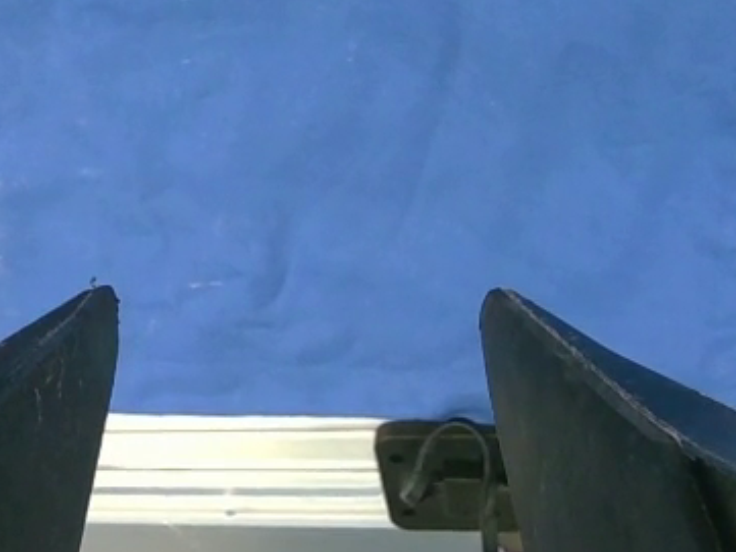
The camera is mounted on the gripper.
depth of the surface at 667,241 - 290 mm.
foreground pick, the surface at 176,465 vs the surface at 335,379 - The surface at 335,379.
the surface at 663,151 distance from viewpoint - 268 mm.
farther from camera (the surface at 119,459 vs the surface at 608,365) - The surface at 119,459.
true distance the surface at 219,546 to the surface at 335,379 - 159 mm.
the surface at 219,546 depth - 452 mm.
